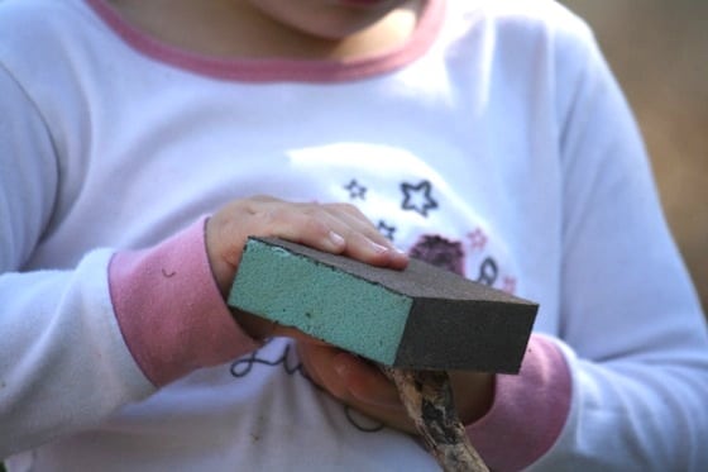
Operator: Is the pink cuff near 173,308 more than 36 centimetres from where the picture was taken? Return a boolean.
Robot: true
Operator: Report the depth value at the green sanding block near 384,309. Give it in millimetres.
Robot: Somewhere near 751 millimetres.
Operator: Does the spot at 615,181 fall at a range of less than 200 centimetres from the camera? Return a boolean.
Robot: true
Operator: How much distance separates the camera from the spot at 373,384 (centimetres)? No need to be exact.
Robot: Somewhere near 84 centimetres.
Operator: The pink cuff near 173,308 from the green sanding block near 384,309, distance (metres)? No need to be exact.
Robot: I get 0.14 metres.
